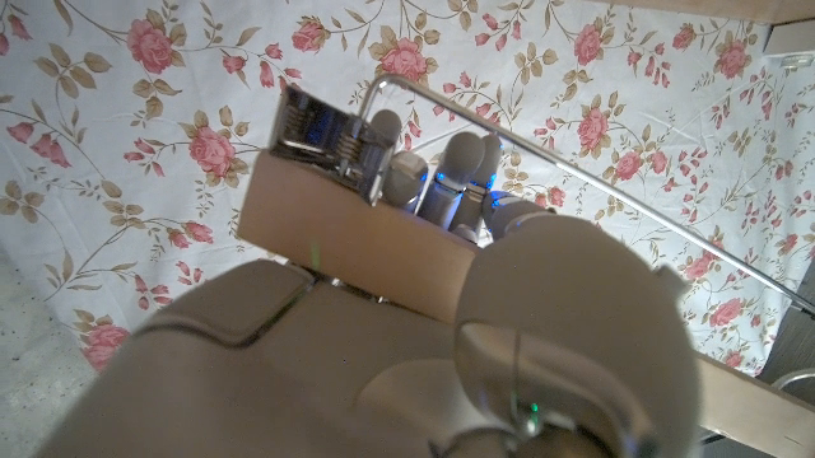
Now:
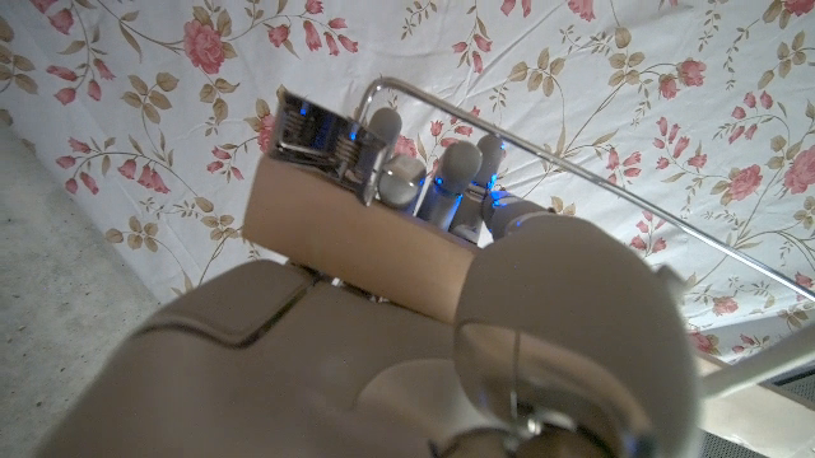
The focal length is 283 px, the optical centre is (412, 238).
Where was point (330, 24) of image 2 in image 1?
[286, 71]
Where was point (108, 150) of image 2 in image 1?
[1, 107]
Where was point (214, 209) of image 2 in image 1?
[122, 196]
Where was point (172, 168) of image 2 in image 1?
[80, 145]
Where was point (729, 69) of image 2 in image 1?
[579, 201]
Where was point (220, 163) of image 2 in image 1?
[141, 155]
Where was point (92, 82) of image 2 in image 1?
out of view
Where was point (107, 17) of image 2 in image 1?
out of view
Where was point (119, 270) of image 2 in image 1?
out of view
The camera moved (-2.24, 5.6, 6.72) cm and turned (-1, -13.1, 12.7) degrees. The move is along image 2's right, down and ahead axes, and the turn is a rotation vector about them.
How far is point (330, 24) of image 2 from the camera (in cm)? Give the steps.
In image 1: (286, 71)
Lens distortion: small, but non-square pixels can throw off triangulation
Estimated depth ≈ 33.5 cm
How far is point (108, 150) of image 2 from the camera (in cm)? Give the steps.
In image 1: (1, 107)
Lens distortion: small, but non-square pixels can throw off triangulation
Estimated depth ≈ 36.3 cm
